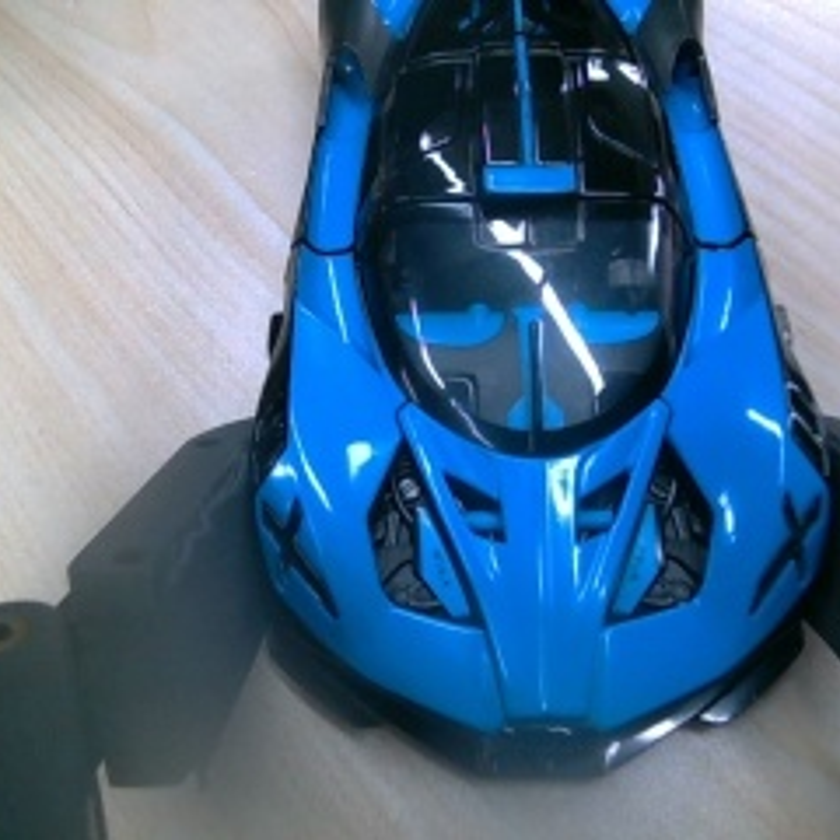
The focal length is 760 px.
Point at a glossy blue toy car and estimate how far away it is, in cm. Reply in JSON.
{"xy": [544, 505], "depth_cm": 7.2}
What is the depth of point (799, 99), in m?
0.153
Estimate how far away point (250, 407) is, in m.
0.119
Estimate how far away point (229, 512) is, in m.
0.075
